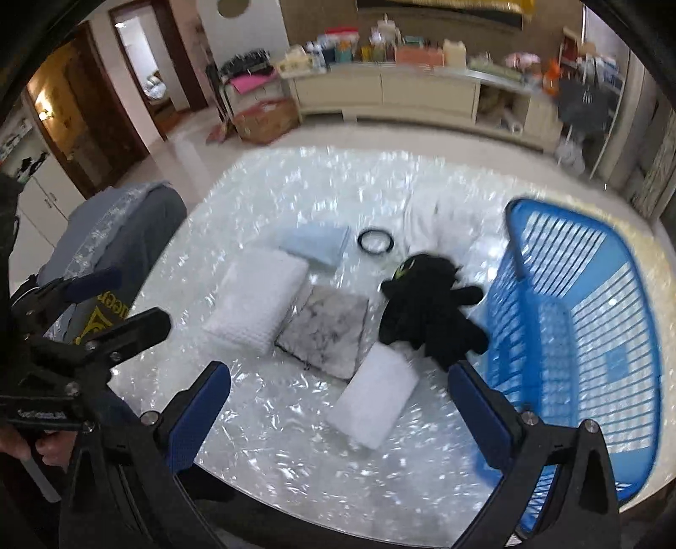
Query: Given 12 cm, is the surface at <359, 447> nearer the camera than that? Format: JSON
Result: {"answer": false}
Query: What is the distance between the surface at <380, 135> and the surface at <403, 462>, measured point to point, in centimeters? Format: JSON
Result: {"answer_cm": 144}
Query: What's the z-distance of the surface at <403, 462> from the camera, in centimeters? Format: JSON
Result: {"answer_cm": 16}
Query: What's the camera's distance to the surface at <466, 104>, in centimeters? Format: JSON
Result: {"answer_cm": 104}
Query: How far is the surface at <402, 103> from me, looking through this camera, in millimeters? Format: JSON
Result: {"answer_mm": 1161}
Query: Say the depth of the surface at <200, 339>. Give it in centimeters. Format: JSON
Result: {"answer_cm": 23}
